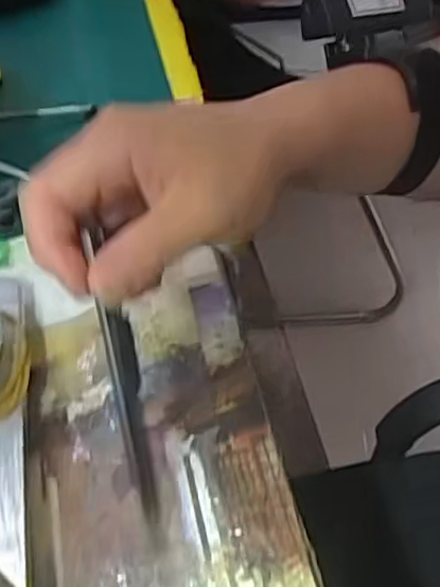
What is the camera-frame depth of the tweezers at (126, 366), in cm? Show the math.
Opposite edges: (96, 225), (157, 544)
Physical span parallel to the image plane ~ 13.7 cm
Span in pixels = sqrt((157 - 96)**2 + (544 - 225)**2) = 325 px
Focal length ~ 710 px
Depth = focal length * physical span / span in pixels = 710 * 13.7 / 325 = 29.9 cm
